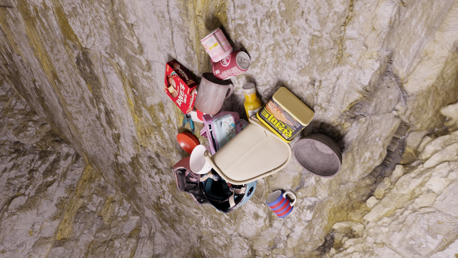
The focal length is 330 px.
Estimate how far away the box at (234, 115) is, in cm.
116.5
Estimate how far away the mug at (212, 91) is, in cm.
102.6
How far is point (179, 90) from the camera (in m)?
1.161
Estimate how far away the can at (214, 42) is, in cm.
92.7
